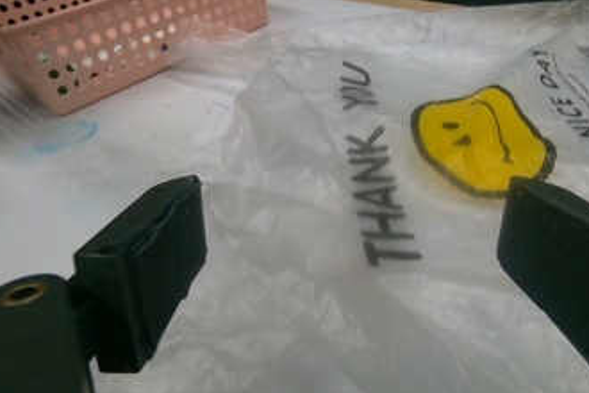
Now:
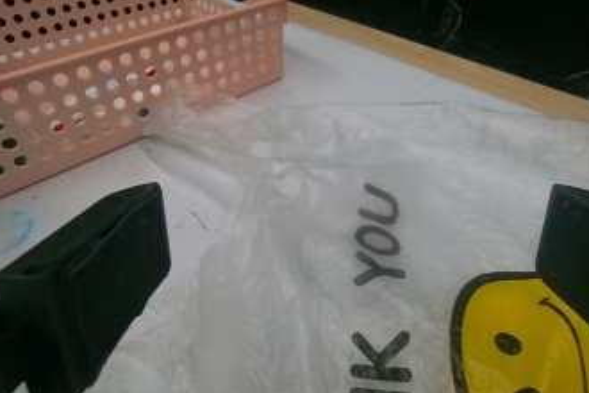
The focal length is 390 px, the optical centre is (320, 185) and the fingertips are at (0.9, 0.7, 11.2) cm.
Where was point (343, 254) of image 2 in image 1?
[333, 97]
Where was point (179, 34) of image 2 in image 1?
out of view
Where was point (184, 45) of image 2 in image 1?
out of view
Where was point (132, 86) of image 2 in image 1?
[154, 24]
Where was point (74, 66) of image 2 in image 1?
[113, 5]
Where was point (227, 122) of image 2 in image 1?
[231, 46]
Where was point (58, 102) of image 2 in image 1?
[104, 35]
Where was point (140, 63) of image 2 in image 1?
[159, 4]
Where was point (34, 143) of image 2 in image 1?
[89, 68]
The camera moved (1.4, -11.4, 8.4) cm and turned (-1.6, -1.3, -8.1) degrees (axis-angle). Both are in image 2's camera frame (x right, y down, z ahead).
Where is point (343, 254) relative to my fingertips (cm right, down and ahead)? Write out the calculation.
In image 1: (333, 97)
Lens distortion: small
Without the rotation = (333, 97) rotated by (1.6, 1.3, 8.1) degrees = (355, 89)
Parallax in y = 89 - 254 = -165 px
Pixels from centre = 89 - 185 = -96 px
Depth = (focal length · move down - pixels from centre · move ahead) / parallax = (390 · (-11.4) - (-96) · 8.4) / (-165) = (-4446 - (-806.4)) / (-165) = -3639.6 / (-165) = 22.1 cm
Right of the camera = (x - centre x) · depth / focal length = (343 - 320) · 22.1 / 390 = 1.3 cm
Down from the camera = (y - centre y) · depth / focal length = (254 - 185) · 22.1 / 390 = 3.9 cm
Offset = (right, down, depth) - fingertips = (1.3, 3.9, 22.1) - (0.9, 0.7, 11.2) = (0.4, 3.2, 10.9) cm
Between the fingers? no
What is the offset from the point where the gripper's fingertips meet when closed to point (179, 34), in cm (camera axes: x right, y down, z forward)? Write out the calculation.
In image 1: out of view, so can't triangulate
Depth ≈ 29.4 cm
Right of the camera = (x - centre x) · depth / focal length = (179 - 320) · 29.4 / 390 = -10.6 cm
Down from the camera = (y - centre y) · depth / focal length = (34 - 185) · 29.4 / 390 = -11.4 cm
Offset = (right, down, depth) - fingertips = (-10.6, -11.4, 29.4) - (0.9, 0.7, 11.2) = (-11.5, -12.1, 18.2) cm
Between the fingers? no
